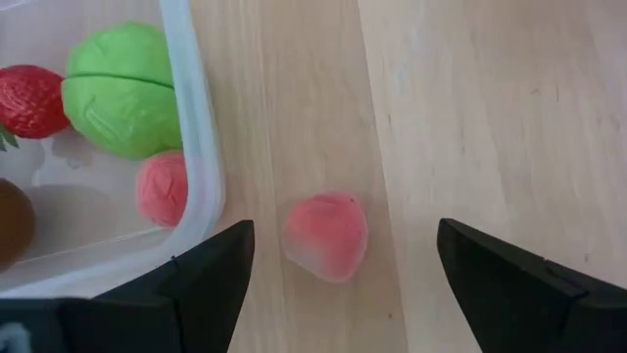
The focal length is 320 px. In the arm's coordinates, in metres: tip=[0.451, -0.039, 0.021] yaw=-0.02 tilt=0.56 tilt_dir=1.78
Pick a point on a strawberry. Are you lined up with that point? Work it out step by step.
Strawberry: at (28, 98)
Where the gripper would land: (346, 233)
Offset right in the image: about -0.126 m
Offset up in the image: about 0.052 m
Image right, in the arm's axes = (cos(yaw), sin(yaw)) = (cos(-0.02), sin(-0.02)) = (1.000, -0.020)
Image up, in the arm's axes = (-sin(yaw), cos(yaw)) = (0.020, 1.000)
Move = offset right * image right + offset up * image up = -0.126 * (1.000, -0.020) + 0.052 * (0.020, 1.000) = (-0.125, 0.055) m
New position = tip + move = (0.451, -0.039) + (-0.125, 0.055) = (0.326, 0.016) m
Length of the move = sqrt((-0.125)^2 + 0.055^2) = 0.137 m
Lined up (within 0.02 m)? 0.137 >= 0.02, so no
